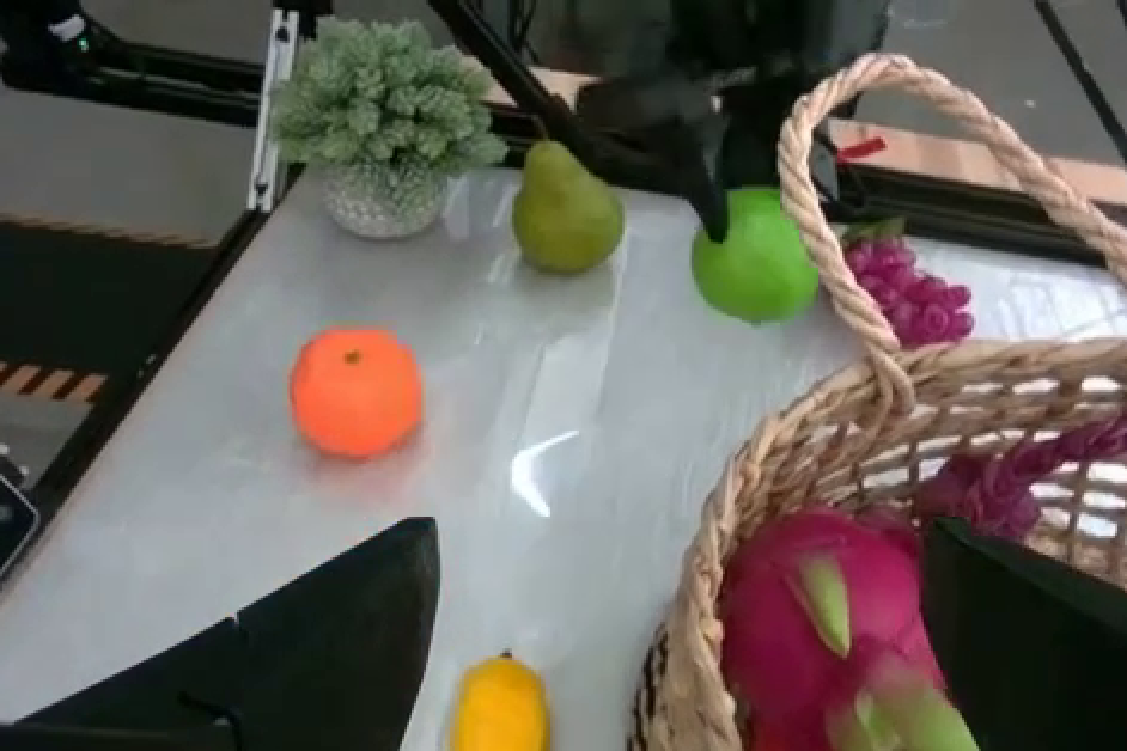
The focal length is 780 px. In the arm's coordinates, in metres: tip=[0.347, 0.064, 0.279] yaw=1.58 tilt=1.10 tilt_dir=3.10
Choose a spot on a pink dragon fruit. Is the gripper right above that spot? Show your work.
Pink dragon fruit: at (833, 627)
Spot straight below the gripper: below the image
Error right in the image ≈ 0.070 m
Error up in the image ≈ 0.059 m
Image right, in the arm's axes = (cos(yaw), sin(yaw)) = (cos(1.58), sin(1.58)) = (-0.009, 1.000)
Image up, in the arm's axes = (-sin(yaw), cos(yaw)) = (-1.000, -0.009)
Move = error right · image right + error up · image up = 0.070 · (-0.009, 1.000) + 0.059 · (-1.000, -0.009) = (-0.060, 0.069) m
New position = tip + move = (0.347, 0.064) + (-0.060, 0.069) = (0.287, 0.133) m
Length of the move = √((-0.060)² + 0.069²) = 0.091 m
Lined up (within 0.02 m)? 0.091 ≥ 0.02, so no
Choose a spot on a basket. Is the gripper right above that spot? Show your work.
Basket: at (1010, 479)
Spot straight below the gripper: below the image
Error right in the image ≈ 0.154 m
Error up in the image ≈ 0.129 m
Image right, in the arm's axes = (cos(yaw), sin(yaw)) = (cos(1.58), sin(1.58)) = (-0.009, 1.000)
Image up, in the arm's axes = (-sin(yaw), cos(yaw)) = (-1.000, -0.009)
Move = error right · image right + error up · image up = 0.154 · (-0.009, 1.000) + 0.129 · (-1.000, -0.009) = (-0.130, 0.153) m
New position = tip + move = (0.347, 0.064) + (-0.130, 0.153) = (0.217, 0.217) m
Length of the move = √((-0.130)² + 0.153²) = 0.201 m
Lined up (within 0.02 m)? 0.201 ≥ 0.02, so no
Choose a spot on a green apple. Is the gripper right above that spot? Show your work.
Green apple: at (754, 259)
Spot straight below the gripper: below the image
Error right in the image ≈ 0.092 m
Error up in the image ≈ 0.353 m
Image right, in the arm's axes = (cos(yaw), sin(yaw)) = (cos(1.58), sin(1.58)) = (-0.009, 1.000)
Image up, in the arm's axes = (-sin(yaw), cos(yaw)) = (-1.000, -0.009)
Move = error right · image right + error up · image up = 0.092 · (-0.009, 1.000) + 0.353 · (-1.000, -0.009) = (-0.354, 0.089) m
New position = tip + move = (0.347, 0.064) + (-0.354, 0.089) = (-0.007, 0.153) m
Length of the move = √((-0.354)² + 0.089²) = 0.365 m
Lined up (within 0.02 m)? 0.365 ≥ 0.02, so no
